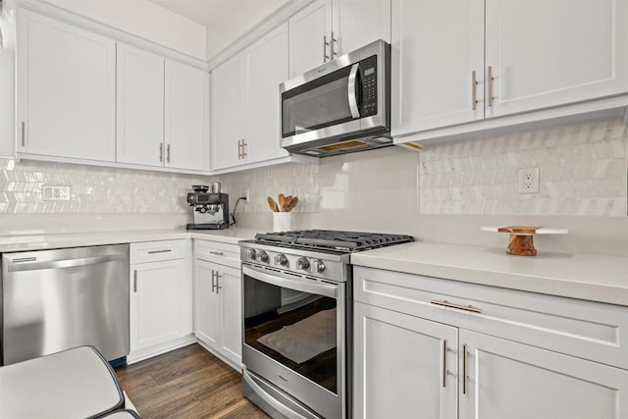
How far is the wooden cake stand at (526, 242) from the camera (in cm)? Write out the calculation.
Edge pixels: (480, 229), (568, 233)
Real span ≈ 35.3 cm
Span in pixels = √((568 - 480)² + (233 - 229)²) = 88 px
Focal length ≈ 320 px
Distance = focal length × real span / span in pixels = 320 × 35.3 / 88 = 128.4 cm
